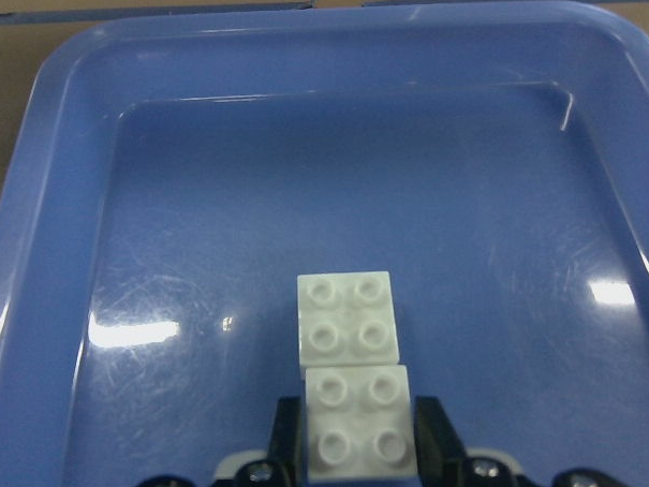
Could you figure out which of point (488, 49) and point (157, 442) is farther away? Point (488, 49).
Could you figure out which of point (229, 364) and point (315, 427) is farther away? Point (229, 364).
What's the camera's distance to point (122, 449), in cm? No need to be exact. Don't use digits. Sixteen centimetres.
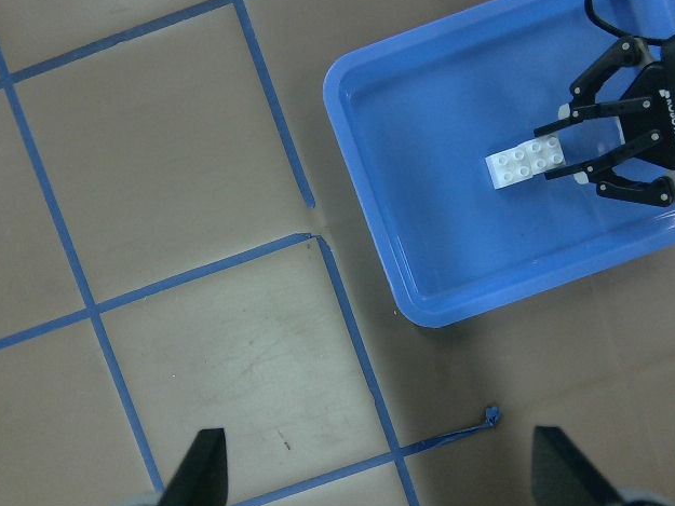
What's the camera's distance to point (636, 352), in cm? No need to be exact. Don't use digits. Fifty centimetres.
